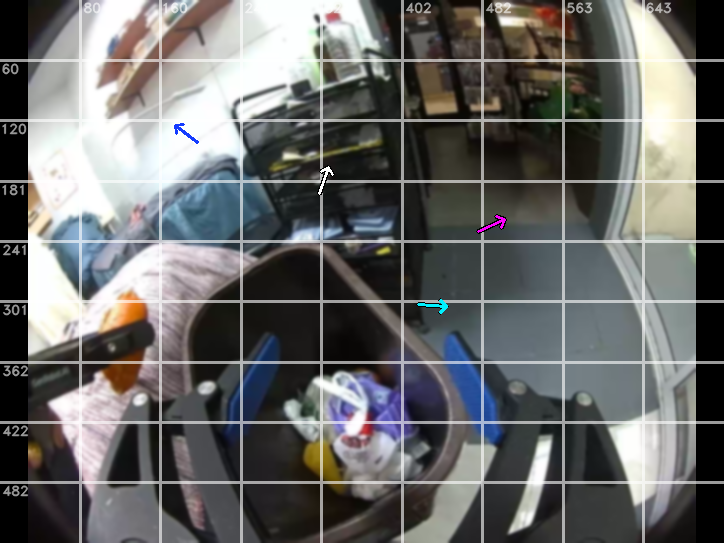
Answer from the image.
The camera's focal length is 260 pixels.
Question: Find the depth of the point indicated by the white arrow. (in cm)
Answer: About 55.2 cm

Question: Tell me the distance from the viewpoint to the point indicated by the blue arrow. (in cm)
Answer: About 100.3 cm

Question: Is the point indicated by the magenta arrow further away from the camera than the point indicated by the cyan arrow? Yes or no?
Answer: Yes

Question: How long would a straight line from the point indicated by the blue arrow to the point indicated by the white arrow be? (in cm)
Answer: About 125.6 cm

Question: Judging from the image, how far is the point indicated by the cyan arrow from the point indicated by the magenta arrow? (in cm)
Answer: About 70.3 cm

